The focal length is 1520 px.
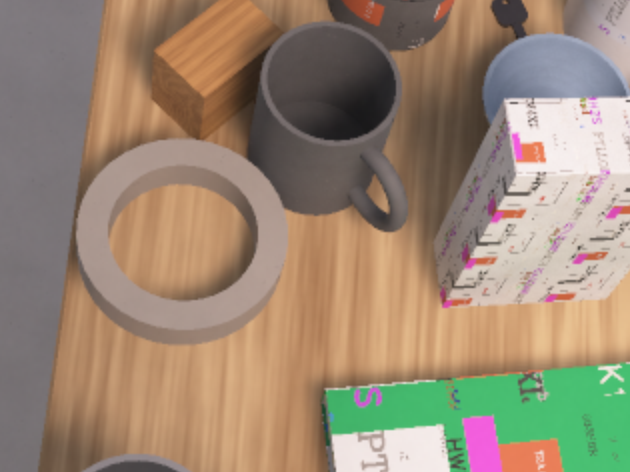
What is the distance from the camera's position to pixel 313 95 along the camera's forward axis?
85.1 centimetres

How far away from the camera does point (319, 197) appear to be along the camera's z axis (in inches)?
32.01

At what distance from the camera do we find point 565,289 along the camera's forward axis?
81.3 cm

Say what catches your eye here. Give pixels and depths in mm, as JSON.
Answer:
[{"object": "key", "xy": [511, 13], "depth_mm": 899}]

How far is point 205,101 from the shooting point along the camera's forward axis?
798mm

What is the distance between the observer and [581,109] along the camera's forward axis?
0.686 meters

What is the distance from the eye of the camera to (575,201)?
701 millimetres
